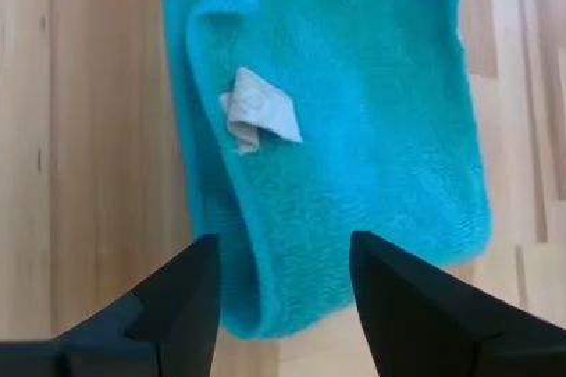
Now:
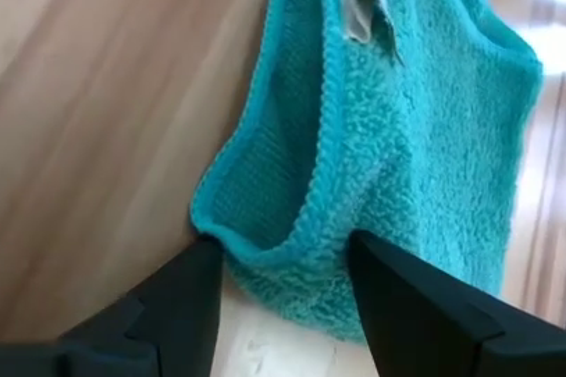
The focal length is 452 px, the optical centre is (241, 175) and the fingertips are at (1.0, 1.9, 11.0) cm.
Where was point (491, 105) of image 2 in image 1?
[418, 27]
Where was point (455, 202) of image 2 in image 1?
[416, 137]
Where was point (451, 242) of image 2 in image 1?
[423, 173]
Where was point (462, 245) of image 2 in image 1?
[435, 168]
